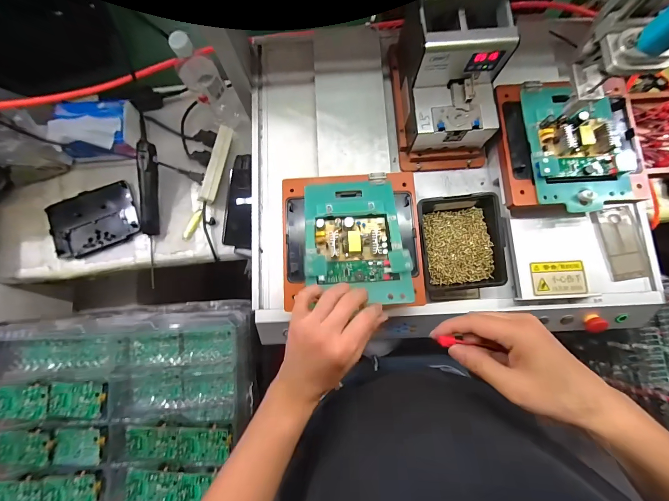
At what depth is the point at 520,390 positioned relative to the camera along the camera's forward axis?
0.858 feet

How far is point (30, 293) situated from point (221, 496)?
806 millimetres

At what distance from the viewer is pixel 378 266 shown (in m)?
0.417

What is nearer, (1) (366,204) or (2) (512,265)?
(1) (366,204)

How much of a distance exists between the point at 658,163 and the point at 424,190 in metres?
0.380

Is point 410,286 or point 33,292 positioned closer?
point 410,286

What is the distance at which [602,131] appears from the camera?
424 millimetres

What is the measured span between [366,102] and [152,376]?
0.664 m

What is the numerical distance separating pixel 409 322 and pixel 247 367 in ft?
1.149

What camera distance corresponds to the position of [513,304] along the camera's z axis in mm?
471

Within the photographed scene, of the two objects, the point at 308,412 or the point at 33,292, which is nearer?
the point at 308,412

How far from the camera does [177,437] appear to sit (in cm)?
55.3

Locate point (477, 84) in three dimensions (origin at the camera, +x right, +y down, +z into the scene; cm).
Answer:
(21.7, -25.3, 45.2)

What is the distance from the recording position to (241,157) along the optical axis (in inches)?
25.35

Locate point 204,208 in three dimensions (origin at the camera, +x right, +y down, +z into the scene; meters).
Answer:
(-0.283, -0.092, 0.648)

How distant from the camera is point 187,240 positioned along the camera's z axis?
65.0cm

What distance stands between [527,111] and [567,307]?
1.034ft

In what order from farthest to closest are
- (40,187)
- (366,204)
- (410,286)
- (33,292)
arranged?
1. (33,292)
2. (40,187)
3. (366,204)
4. (410,286)

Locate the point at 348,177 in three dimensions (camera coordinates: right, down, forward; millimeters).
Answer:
(21, -108, 440)

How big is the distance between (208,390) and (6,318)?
524mm

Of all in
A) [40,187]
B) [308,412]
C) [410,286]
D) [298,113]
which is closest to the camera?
[308,412]

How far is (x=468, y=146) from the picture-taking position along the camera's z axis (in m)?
0.491

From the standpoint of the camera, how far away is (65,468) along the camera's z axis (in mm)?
557
